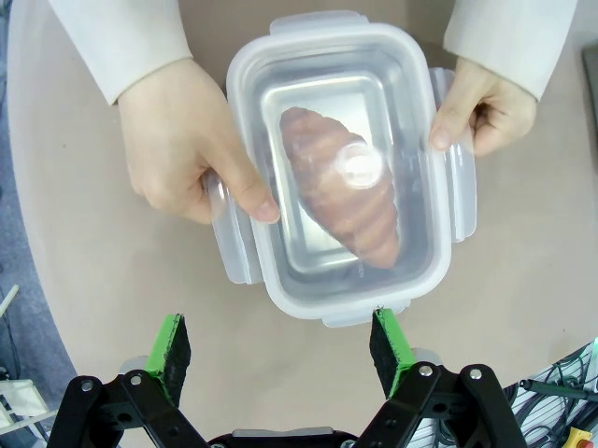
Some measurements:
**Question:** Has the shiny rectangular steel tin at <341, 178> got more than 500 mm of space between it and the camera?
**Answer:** No.

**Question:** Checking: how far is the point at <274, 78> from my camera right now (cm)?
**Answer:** 24.4 cm.

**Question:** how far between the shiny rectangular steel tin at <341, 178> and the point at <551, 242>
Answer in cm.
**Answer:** 26.7 cm.

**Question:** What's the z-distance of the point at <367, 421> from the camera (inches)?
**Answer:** 13.3 in.

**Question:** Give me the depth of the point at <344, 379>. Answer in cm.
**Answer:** 32.4 cm.

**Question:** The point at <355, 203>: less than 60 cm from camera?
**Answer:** Yes.

